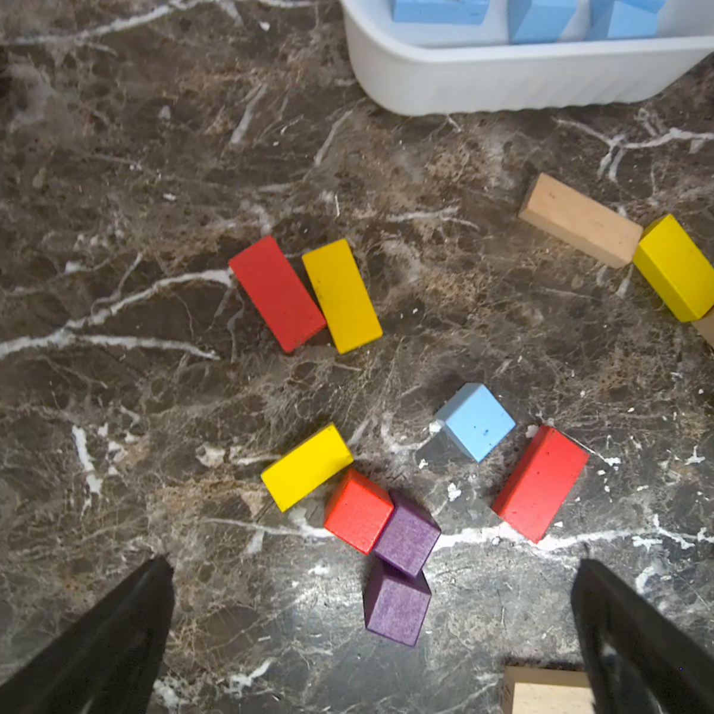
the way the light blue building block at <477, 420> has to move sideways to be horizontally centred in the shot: left.
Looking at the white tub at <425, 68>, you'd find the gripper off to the left in this shot.
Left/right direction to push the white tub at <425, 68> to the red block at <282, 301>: left.
